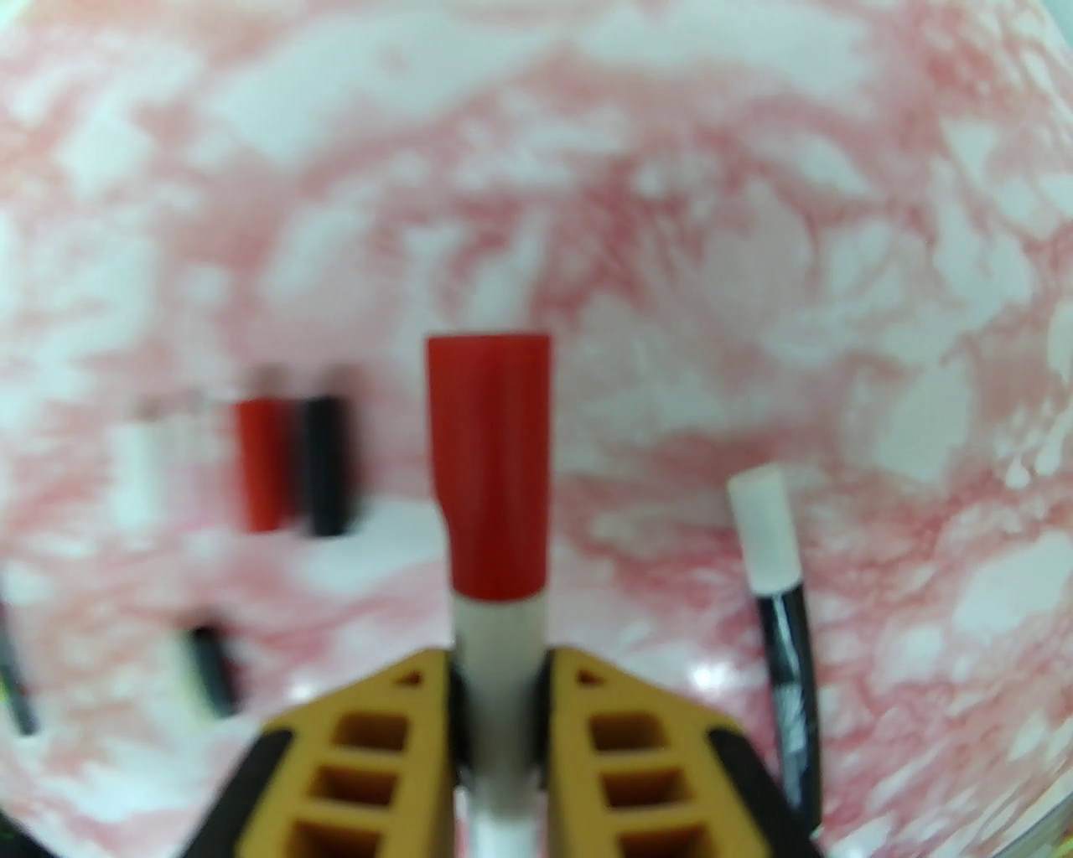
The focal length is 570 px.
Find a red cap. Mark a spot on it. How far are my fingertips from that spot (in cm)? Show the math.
Where the fingertips would meet: at (516, 682), depth ≈ 9.0 cm
Red cap: at (489, 385), depth ≈ 7.2 cm
Forward = object depth - fingertip depth = 7.2 - 9.0 = -1.8 cm
Right of the fingertips ≈ -0.4 cm
Down from the fingertips ≈ -5.1 cm
Straight-line distance = √(forward² + right² + down²) = √((-1.8)² + (-0.4)² + (-5.1)²) = 5.4 cm
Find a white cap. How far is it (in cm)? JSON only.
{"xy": [765, 531], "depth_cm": 12.7}
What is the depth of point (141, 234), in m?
0.164
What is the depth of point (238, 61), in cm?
16.0
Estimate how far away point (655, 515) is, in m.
0.142
